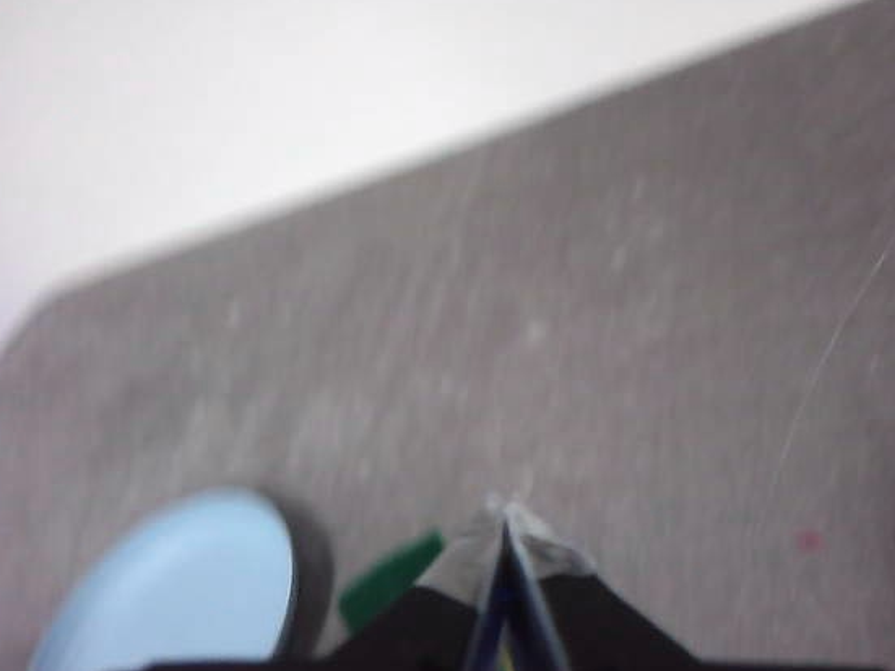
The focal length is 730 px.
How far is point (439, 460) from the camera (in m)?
0.483
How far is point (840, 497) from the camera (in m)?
0.351
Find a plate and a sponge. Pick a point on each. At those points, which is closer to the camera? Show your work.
Plate: pixel (161, 600), depth ≈ 49.3 cm
Sponge: pixel (389, 579), depth ≈ 38.9 cm
Comparison: 38.9 < 49.3
Answer: sponge
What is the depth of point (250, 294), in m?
0.757
